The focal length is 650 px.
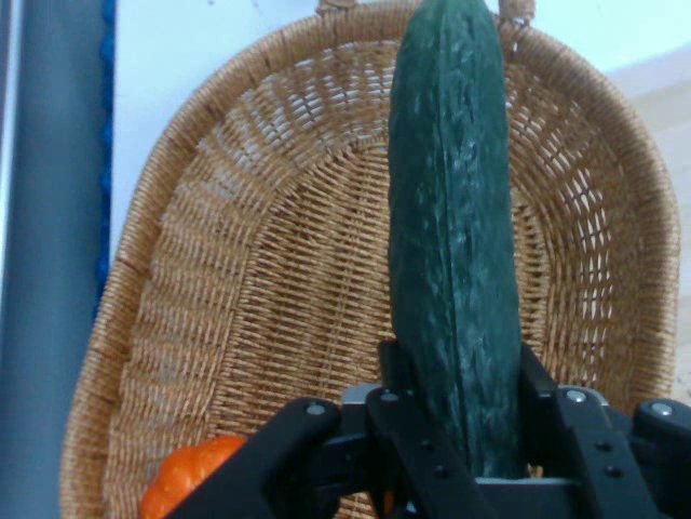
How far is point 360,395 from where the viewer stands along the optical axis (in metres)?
0.148

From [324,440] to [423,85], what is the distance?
3.43 inches

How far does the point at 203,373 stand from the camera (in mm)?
363

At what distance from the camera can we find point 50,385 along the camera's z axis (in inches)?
22.46

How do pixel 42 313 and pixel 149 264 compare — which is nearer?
pixel 149 264

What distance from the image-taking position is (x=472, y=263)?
0.495 feet

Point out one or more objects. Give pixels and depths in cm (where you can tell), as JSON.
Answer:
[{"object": "cucumber", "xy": [454, 238], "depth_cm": 15.1}, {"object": "tomato", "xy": [188, 481]}, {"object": "basket", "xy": [216, 269], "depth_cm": 37.5}]

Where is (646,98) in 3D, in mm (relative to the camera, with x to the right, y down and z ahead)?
(179, -96, 394)

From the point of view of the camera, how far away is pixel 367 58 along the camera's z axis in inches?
14.63

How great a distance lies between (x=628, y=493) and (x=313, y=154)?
1.055 feet

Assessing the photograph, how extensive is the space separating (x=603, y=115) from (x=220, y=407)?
249 millimetres

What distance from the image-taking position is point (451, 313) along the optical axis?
14.8cm

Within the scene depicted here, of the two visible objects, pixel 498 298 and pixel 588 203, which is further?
pixel 588 203

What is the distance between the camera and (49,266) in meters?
0.584

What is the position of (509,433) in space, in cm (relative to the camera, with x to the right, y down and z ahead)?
(3.6, 3.9, 14.5)

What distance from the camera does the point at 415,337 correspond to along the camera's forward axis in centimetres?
15.2

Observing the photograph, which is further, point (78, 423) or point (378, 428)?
point (78, 423)

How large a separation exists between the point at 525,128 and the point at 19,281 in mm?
421
